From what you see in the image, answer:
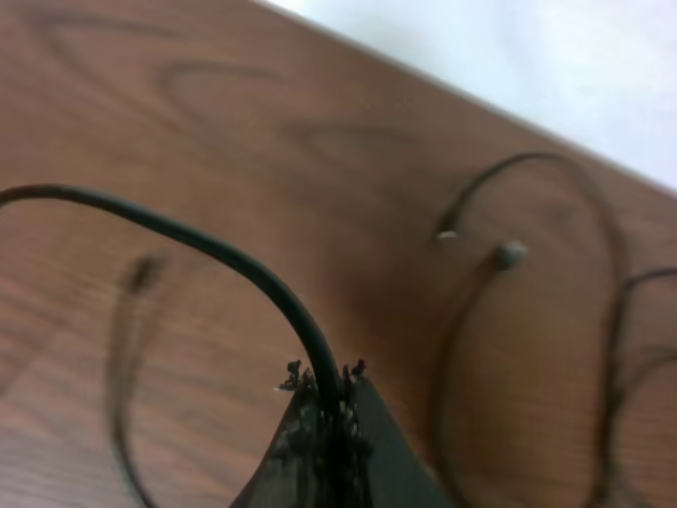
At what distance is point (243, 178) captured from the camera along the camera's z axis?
325 millimetres

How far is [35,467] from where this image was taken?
23.8 centimetres

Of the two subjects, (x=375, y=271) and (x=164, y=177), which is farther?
(x=375, y=271)

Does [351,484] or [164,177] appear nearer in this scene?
[351,484]

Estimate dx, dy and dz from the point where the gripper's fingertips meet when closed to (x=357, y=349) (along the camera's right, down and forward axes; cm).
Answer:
(1.6, 3.0, 21.7)

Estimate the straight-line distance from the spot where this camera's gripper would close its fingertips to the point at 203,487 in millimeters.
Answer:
206

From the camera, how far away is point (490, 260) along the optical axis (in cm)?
36.6

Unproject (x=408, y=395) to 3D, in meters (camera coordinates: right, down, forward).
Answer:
(0.047, 0.096, 0.313)

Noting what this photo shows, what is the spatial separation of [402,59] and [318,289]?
21.4 centimetres

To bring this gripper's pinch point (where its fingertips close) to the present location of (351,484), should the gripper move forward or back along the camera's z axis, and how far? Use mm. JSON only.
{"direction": "back", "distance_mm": 33}

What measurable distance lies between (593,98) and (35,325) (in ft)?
1.40

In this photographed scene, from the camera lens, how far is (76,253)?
0.910 ft

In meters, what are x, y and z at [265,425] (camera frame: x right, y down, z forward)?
(-0.045, 0.105, 0.279)

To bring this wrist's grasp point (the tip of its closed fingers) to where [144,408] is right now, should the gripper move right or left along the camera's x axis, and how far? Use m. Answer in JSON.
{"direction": "left", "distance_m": 0.110}

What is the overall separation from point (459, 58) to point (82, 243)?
31.2cm

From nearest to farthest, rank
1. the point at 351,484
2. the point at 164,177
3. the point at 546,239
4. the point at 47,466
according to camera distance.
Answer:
the point at 351,484
the point at 47,466
the point at 164,177
the point at 546,239

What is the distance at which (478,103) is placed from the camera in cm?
41.0

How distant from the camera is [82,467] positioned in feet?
0.80

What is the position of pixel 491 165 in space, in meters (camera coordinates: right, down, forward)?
(0.131, -0.076, 0.396)

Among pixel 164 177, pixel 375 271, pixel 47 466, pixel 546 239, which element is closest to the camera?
pixel 47 466

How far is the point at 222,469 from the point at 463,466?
159mm

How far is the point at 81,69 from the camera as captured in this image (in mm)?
315

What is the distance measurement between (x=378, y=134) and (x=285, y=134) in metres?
0.08

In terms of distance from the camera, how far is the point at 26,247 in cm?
27.0

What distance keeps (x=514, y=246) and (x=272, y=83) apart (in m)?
0.23

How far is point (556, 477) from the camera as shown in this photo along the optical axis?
12.82 inches
